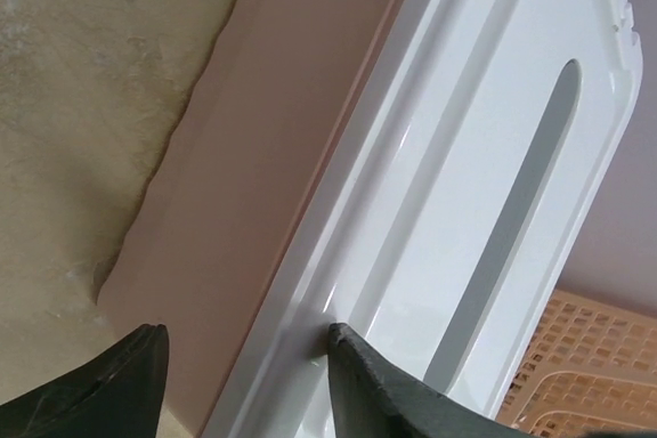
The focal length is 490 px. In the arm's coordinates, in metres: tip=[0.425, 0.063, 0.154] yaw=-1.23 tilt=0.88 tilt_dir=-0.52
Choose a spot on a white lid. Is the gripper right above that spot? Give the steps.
White lid: pixel (434, 240)
Spot straight below the gripper: (246, 333)
Error right in the image: about 0.072 m
Error up in the image: about 0.020 m
Image right, in the arm's axes = (cos(yaw), sin(yaw)) = (cos(-1.23), sin(-1.23)) = (0.334, -0.942)
Image up, in the arm's axes = (-sin(yaw), cos(yaw)) = (0.942, 0.334)
Move = error right * image right + error up * image up = 0.072 * (0.334, -0.942) + 0.020 * (0.942, 0.334) = (0.043, -0.061) m
New position = tip + move = (0.425, 0.063) + (0.043, -0.061) = (0.468, 0.002) m
Length of the move = sqrt(0.043^2 + (-0.061)^2) = 0.075 m
Lined up (within 0.02 m)? 0.075 >= 0.02, so no
